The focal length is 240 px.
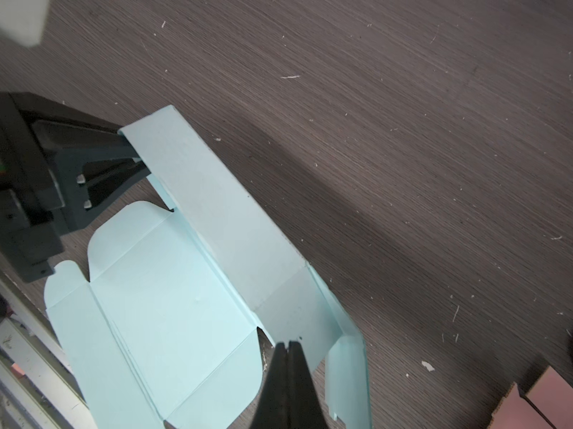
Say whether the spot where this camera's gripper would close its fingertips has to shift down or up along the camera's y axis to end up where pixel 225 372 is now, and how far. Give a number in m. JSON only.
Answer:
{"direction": "down", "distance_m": 0.079}

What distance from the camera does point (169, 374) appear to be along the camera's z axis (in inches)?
8.16

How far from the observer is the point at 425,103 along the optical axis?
0.289 metres

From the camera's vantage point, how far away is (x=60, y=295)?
22.6 cm

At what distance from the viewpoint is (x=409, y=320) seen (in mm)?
244

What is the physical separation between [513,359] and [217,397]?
0.284 m

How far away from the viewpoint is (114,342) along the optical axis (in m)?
0.214

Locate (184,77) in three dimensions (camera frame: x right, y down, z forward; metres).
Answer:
(-0.129, -0.163, 0.308)

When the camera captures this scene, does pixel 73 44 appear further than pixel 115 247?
Yes

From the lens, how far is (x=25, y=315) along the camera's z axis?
25.9 centimetres

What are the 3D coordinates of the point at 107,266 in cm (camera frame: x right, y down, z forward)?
(-17.3, 4.7, 23.4)

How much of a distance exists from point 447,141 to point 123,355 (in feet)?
1.277

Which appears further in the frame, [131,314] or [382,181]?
[382,181]

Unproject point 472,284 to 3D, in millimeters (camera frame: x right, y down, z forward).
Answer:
(194, 68, 248)

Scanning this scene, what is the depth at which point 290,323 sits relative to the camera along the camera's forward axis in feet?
0.420

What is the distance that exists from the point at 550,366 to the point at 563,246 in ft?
0.375

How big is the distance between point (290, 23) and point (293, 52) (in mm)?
41

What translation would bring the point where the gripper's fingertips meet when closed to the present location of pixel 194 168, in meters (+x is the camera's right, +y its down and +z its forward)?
(-0.058, -0.079, 0.060)

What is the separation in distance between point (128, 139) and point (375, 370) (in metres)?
0.282

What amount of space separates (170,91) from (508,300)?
1.448 feet

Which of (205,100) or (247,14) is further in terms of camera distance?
(247,14)

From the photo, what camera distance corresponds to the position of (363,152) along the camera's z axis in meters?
0.280

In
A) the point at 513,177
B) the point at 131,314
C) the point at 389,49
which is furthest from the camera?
the point at 389,49

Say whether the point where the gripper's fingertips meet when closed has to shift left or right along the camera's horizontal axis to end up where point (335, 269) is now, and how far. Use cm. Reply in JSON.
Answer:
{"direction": "right", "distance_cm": 5.2}

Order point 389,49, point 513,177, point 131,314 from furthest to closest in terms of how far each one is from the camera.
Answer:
1. point 389,49
2. point 513,177
3. point 131,314

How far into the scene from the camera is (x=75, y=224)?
0.158m

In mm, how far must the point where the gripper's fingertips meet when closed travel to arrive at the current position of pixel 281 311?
34
